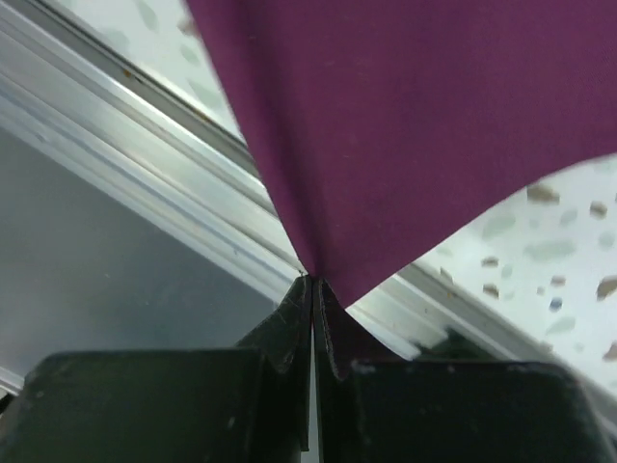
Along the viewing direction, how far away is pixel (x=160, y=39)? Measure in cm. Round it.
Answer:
21 centimeters
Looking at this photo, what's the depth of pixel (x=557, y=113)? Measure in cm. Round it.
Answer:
18 centimeters
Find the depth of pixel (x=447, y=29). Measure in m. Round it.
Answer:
0.17 meters
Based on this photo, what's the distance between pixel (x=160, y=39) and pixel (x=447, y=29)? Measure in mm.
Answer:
152 millimeters
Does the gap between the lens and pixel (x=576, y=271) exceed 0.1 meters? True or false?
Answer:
true
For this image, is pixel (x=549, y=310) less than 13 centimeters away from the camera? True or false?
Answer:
false
